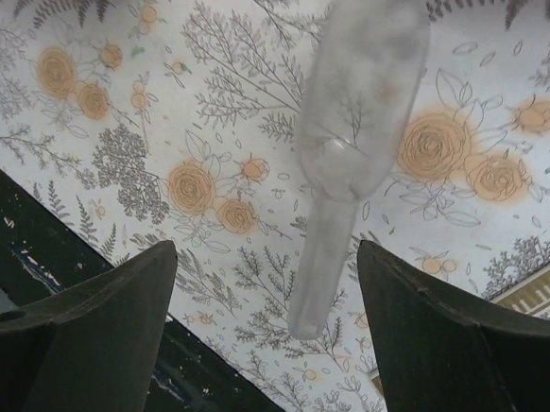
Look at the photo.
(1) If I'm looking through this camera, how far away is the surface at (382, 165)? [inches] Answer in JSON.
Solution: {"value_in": 9.4}
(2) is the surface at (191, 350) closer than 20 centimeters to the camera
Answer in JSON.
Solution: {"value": false}
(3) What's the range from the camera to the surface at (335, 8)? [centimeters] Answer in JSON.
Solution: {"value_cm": 22.3}
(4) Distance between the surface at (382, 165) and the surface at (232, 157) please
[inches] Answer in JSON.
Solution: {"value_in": 4.1}
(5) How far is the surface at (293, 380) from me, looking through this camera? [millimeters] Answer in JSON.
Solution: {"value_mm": 300}
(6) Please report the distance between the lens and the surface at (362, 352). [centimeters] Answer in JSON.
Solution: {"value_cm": 27.6}
